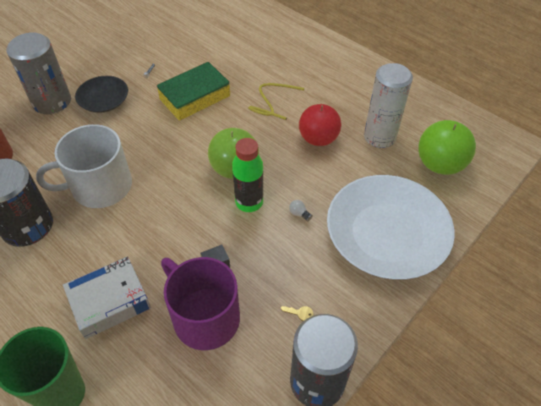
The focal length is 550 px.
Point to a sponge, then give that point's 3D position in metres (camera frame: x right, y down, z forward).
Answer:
(193, 90), at (-0.128, -0.187, 0.913)

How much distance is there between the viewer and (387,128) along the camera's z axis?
0.840m

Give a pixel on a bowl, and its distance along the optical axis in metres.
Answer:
[101,94], 0.950 metres

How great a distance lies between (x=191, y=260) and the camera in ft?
2.167

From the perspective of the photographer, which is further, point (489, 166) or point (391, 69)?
point (489, 166)

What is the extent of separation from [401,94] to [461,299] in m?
0.963

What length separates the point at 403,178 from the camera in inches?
31.94

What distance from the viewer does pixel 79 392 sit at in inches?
24.52

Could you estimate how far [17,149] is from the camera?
878mm

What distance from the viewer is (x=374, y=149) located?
88.0cm

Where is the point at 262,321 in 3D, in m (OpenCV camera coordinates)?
(-0.010, 0.152, 0.701)

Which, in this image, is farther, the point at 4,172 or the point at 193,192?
the point at 193,192

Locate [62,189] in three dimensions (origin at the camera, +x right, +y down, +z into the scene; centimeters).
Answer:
(-30.7, -1.9, 80.3)

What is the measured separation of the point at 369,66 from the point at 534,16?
1784 millimetres

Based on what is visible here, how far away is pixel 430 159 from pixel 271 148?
0.247 metres

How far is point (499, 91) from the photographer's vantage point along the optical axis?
2.097m

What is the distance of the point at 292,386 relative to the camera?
63.7 centimetres

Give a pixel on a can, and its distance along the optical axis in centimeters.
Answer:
(21, 206), 70.7 centimeters

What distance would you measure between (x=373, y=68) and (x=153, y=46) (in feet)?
1.362

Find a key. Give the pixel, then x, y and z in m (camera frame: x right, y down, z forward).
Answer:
(299, 312), at (0.038, 0.141, 0.705)

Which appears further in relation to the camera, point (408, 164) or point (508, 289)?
point (508, 289)
